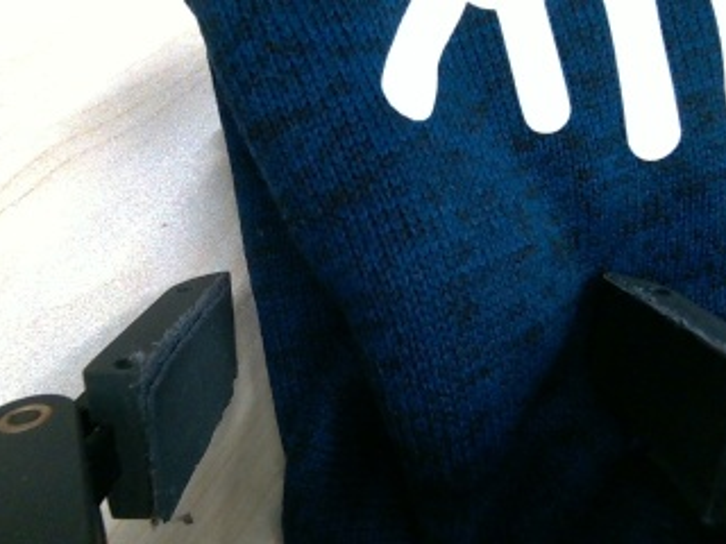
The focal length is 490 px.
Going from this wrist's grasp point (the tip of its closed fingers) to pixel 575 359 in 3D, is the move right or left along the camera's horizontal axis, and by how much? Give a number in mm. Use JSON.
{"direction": "right", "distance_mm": 30}

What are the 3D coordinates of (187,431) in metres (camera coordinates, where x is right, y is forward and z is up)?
(-0.026, 0.073, -0.024)

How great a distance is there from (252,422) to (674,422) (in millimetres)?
75

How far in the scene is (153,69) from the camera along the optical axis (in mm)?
116

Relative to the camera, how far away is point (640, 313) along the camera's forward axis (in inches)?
3.28

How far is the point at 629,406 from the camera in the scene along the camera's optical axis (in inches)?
3.35

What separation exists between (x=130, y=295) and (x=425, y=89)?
0.073 m

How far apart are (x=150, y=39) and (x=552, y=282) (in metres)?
0.107

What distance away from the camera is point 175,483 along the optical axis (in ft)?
0.231

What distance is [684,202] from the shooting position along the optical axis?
0.098 metres

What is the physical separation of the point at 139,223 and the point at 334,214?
54 millimetres

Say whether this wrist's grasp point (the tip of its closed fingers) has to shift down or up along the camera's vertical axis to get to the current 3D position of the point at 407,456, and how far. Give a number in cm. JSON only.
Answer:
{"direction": "down", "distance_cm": 2.3}

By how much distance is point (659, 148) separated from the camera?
98 mm

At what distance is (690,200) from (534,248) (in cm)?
3.9

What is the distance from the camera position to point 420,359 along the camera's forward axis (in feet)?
0.254

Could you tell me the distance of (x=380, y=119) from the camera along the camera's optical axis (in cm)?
7.8

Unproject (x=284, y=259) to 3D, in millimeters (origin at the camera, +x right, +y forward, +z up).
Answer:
(-14, 89, 2)

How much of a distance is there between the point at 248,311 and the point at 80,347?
1.48 inches

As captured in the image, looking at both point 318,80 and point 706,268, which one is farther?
point 706,268

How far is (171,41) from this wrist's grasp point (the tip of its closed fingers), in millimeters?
85

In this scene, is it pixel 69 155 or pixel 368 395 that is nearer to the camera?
pixel 368 395

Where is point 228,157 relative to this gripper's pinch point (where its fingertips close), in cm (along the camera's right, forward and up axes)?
(-4.3, 0.2, 3.4)

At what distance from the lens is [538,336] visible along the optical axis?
0.281ft

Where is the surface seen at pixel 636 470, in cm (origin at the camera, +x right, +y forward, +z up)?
(4.8, 8.6, -3.5)
